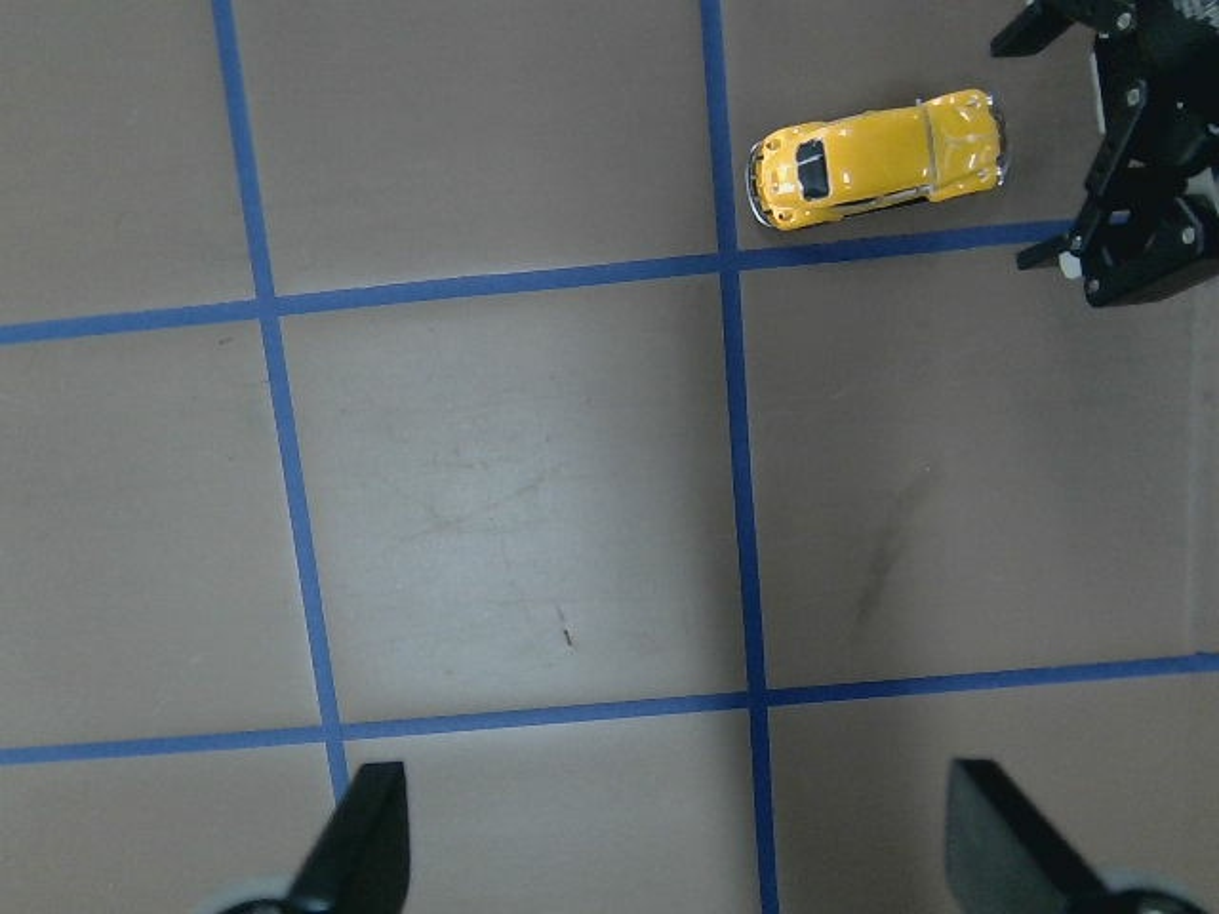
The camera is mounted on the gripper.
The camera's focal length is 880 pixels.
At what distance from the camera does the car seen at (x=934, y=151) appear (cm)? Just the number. 41.2
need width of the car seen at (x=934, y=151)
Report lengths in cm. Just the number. 4.4
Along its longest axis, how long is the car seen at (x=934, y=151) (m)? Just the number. 0.122
